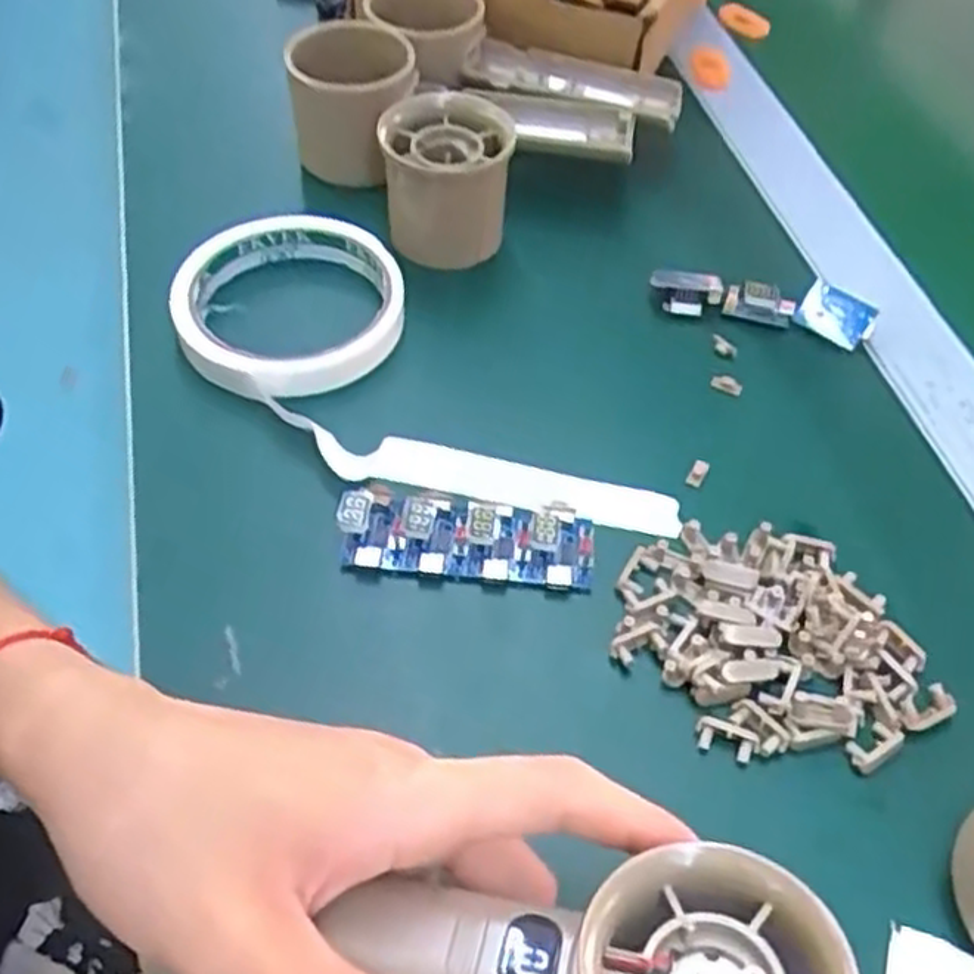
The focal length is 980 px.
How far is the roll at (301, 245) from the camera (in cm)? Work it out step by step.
Edge pixels: (167, 307), (405, 307)
Real size: about 9.8 cm
Size in pixels = 405 - 167 = 238 px
Depth = focal length * real size / size in pixels = 980 * 9.8 / 238 = 40.4 cm
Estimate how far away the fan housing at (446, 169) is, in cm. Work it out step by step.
Edge pixels: (446, 90), (446, 269)
Real size: about 7.8 cm
Size in pixels = 269 - 90 = 179 px
Depth = focal length * real size / size in pixels = 980 * 7.8 / 179 = 42.7 cm
